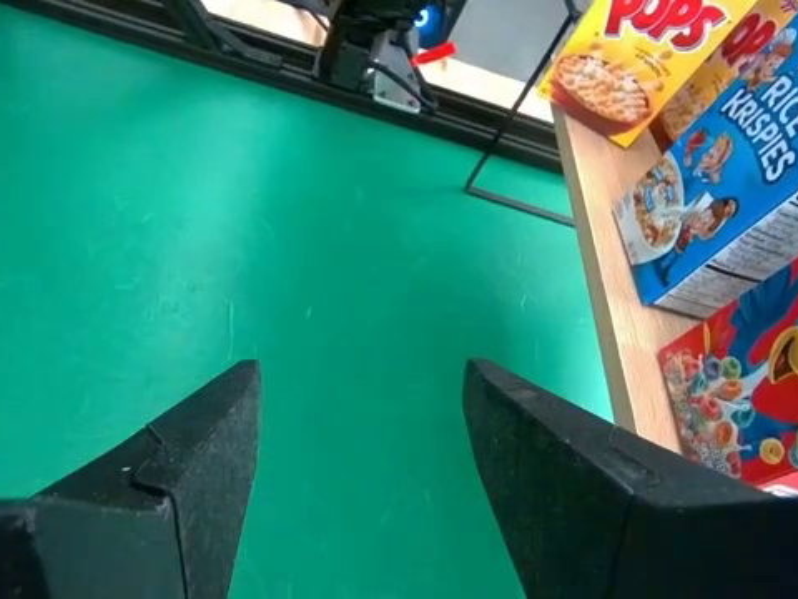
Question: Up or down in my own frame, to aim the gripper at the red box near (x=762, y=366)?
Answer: down

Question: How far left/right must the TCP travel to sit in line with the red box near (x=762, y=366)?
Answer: right 15.0 centimeters

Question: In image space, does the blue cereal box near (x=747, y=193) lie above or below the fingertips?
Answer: above

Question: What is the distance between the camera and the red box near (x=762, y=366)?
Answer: 19.5 centimeters

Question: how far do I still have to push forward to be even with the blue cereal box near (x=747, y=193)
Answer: 13.0 centimeters

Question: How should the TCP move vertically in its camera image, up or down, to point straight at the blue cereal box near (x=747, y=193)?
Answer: up

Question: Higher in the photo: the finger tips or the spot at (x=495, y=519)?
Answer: the finger tips

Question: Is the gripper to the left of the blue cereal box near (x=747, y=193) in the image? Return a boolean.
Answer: true

